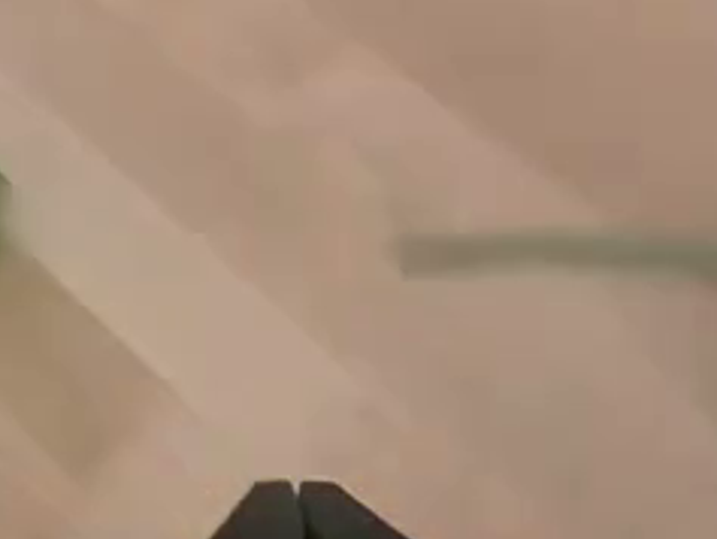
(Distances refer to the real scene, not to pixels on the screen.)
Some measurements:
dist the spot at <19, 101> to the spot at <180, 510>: 0.176 metres
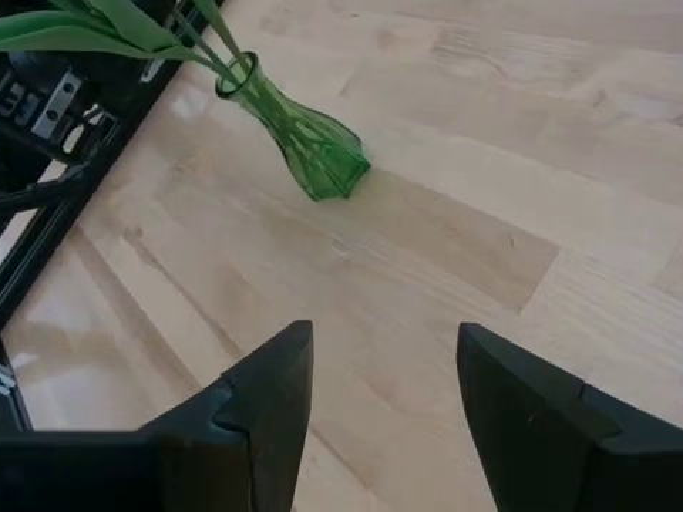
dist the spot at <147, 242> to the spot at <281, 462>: 0.487 metres
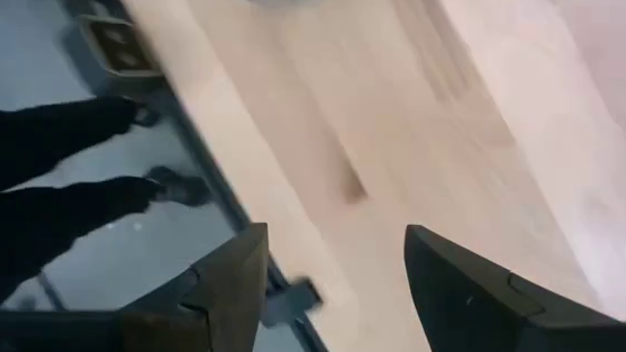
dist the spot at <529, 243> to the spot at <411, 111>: 0.111 metres
